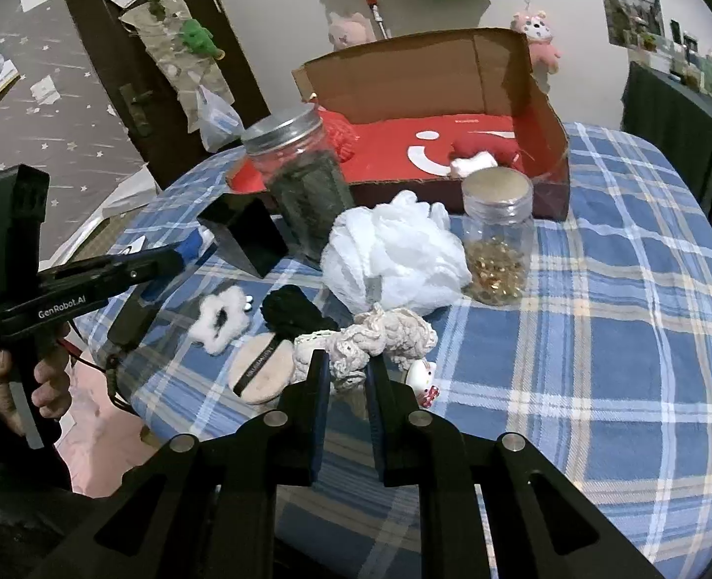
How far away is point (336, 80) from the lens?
0.414 m

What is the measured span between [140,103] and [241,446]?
1.415m

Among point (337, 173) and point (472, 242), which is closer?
point (472, 242)

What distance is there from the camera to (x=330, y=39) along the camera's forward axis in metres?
1.036

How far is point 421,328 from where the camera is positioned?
0.437ft

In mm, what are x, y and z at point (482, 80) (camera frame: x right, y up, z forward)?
(184, 296, 334)

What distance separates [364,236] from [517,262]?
0.090 meters

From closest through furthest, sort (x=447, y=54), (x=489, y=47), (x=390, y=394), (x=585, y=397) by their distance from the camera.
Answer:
1. (x=390, y=394)
2. (x=585, y=397)
3. (x=489, y=47)
4. (x=447, y=54)

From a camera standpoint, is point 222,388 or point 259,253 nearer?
point 222,388

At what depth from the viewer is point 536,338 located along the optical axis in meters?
0.159

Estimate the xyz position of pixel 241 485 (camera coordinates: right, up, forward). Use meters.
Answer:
(-0.023, -0.041, 0.051)

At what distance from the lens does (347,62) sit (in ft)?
1.256

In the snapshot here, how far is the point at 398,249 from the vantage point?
159 millimetres

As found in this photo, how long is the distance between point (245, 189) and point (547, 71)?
122.2 cm

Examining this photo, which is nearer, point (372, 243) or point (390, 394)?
point (390, 394)

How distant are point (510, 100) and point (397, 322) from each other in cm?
41.1

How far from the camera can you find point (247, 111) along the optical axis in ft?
4.477

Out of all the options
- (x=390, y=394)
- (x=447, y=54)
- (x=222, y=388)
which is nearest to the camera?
(x=390, y=394)

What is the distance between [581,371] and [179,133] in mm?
1498

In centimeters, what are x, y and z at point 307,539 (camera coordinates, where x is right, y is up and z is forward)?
(-2.4, -13.4, 12.0)

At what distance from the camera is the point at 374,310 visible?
13.6cm

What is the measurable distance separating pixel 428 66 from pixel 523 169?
226 millimetres

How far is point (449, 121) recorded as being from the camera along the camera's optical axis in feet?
1.270
